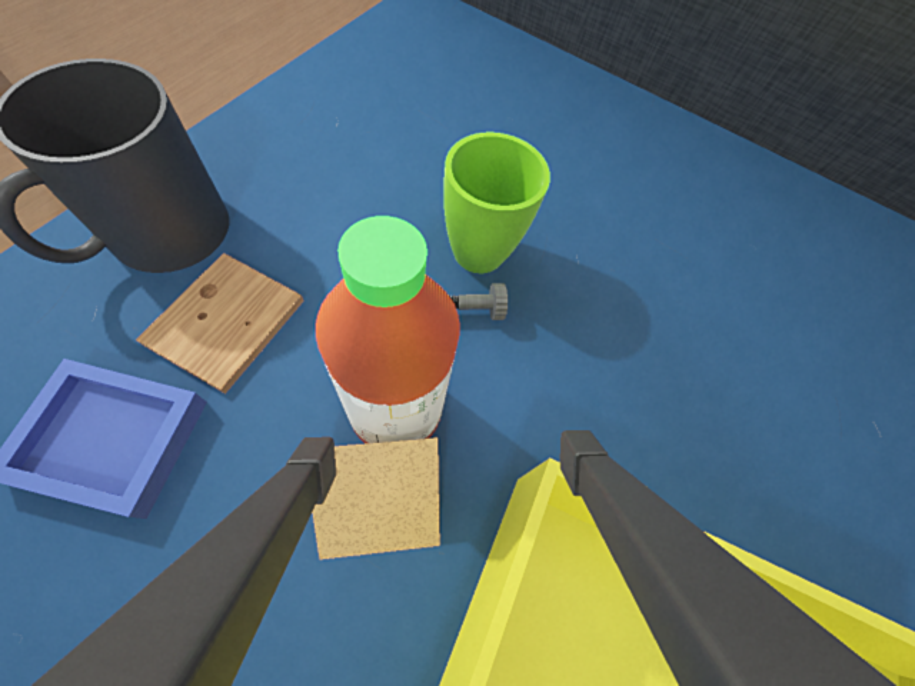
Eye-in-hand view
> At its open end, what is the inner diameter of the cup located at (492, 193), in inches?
2.5 inches
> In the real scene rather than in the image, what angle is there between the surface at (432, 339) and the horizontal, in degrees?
62 degrees
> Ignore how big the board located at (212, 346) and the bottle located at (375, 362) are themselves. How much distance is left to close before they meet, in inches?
2.9 inches
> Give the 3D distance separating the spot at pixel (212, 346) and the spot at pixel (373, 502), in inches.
6.4 inches
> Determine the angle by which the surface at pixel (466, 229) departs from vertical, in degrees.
5 degrees
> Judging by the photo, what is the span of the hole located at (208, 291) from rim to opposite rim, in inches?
0.5 inches
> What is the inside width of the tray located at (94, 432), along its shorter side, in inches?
2.3 inches
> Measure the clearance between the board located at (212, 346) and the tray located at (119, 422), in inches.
0.4 inches
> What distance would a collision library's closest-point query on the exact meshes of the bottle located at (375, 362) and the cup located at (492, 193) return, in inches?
3.4 inches
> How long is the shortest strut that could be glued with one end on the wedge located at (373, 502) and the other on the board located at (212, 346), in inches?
3.4 inches
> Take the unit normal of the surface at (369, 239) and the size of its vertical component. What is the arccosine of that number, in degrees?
0 degrees
